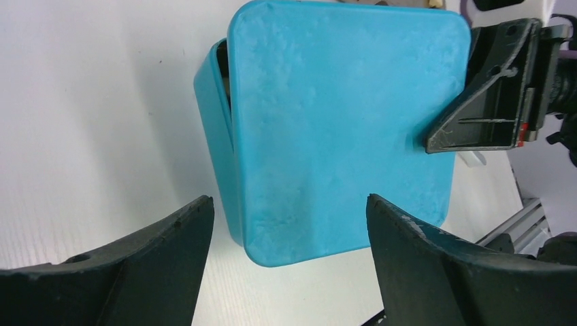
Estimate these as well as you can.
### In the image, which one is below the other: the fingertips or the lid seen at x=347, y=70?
The fingertips

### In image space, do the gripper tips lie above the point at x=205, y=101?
No

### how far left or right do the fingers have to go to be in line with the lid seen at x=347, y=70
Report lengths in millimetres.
Right by 40 mm

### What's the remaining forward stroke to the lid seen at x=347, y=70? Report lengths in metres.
0.095 m

